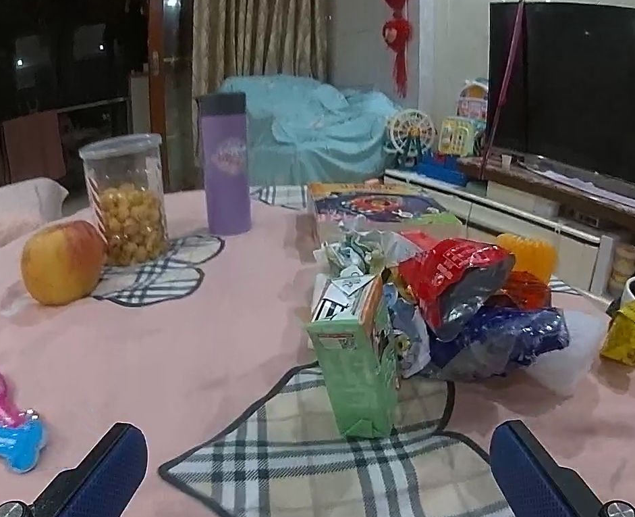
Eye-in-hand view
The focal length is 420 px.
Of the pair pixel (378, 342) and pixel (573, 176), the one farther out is pixel (573, 176).
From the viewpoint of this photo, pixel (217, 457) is 20.4 cm away.
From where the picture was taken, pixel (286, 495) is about 18.2 cm away.
